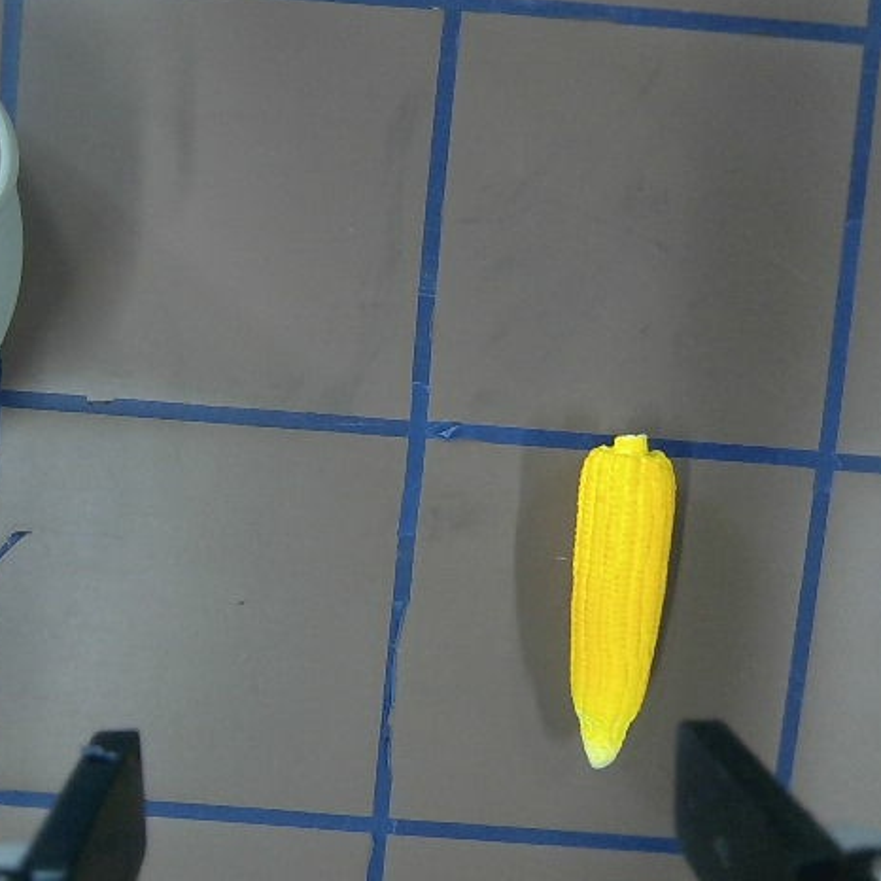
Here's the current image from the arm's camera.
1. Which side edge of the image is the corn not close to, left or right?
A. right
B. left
B
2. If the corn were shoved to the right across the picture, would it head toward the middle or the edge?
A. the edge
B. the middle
A
